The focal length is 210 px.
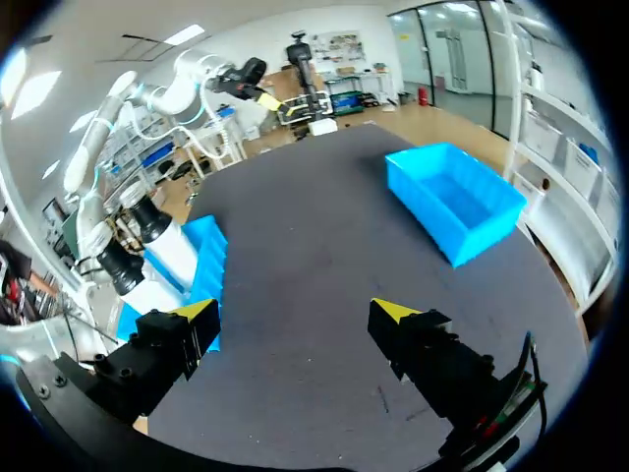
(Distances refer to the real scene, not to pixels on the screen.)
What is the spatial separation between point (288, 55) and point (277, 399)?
2.820 metres

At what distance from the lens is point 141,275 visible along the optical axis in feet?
0.630

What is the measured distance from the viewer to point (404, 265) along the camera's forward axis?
0.858ft

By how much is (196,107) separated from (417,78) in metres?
4.912

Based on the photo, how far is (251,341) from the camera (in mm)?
239

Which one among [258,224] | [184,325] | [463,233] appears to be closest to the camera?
[184,325]

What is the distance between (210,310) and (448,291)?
0.265 meters

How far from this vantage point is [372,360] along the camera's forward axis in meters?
0.186

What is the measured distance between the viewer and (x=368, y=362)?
18.6cm

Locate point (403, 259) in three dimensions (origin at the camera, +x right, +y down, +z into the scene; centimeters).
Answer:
(14.3, 4.1, 27.0)

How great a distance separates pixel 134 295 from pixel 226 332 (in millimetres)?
139

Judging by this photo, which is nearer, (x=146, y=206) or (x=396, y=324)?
(x=396, y=324)

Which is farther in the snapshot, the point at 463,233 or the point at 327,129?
the point at 327,129

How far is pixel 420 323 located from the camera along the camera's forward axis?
0.068 m

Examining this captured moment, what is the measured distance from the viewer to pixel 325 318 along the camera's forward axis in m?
0.240

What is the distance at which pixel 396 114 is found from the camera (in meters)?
2.998

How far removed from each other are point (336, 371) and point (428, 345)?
6.85 inches

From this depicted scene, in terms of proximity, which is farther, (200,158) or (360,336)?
(200,158)

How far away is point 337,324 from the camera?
0.230m

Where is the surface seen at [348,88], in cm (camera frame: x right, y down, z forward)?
(93.8, -290.6, 349.3)

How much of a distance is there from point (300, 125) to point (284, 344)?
365.7cm

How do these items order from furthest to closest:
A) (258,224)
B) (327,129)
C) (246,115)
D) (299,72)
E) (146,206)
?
1. (246,115)
2. (327,129)
3. (299,72)
4. (258,224)
5. (146,206)

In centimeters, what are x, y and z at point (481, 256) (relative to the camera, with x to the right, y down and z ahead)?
(26.2, 3.8, 22.1)
